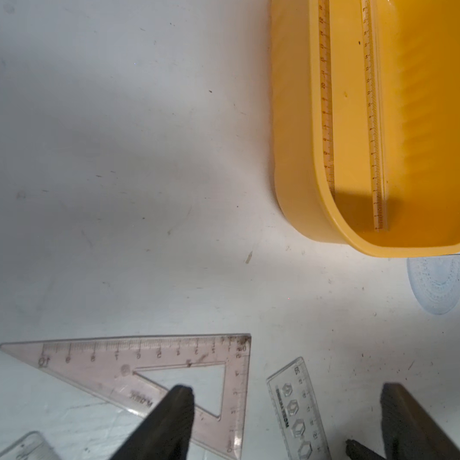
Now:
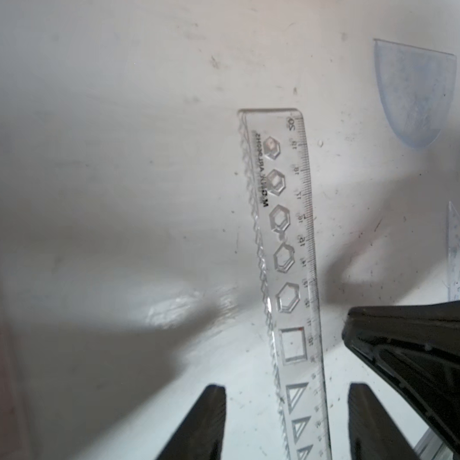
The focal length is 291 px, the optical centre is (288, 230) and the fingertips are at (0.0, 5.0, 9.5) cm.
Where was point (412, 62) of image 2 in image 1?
[432, 264]
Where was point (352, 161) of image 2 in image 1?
[393, 324]
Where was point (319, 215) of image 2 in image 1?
[372, 355]
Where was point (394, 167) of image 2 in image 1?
[422, 328]
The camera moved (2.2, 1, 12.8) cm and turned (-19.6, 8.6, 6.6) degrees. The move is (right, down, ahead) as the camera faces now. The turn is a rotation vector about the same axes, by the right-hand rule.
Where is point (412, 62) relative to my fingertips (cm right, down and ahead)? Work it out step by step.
In image 1: (432, 264)
Lens distortion: small, but non-square pixels can throw off triangulation
Estimated depth: about 17.8 cm
Right of the camera: about 7.6 cm
Down from the camera: about -9.6 cm
Offset = (right, down, depth) - fingertips = (7.6, -9.6, 17.8) - (0.0, 5.0, 9.5) = (7.6, -14.6, 8.3) cm
If I closed now, would that point be between the fingertips? no
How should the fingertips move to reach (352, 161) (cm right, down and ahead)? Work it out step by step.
In image 1: (393, 324)
Lens distortion: small, but non-square pixels can throw off triangulation
Estimated depth: about 15.1 cm
Right of the camera: about 3.3 cm
Down from the camera: about -3.4 cm
Offset = (right, down, depth) - fingertips = (3.3, -3.4, 15.1) - (0.0, 5.0, 9.5) = (3.3, -8.4, 5.6) cm
If I closed now, would that point be between the fingertips? no
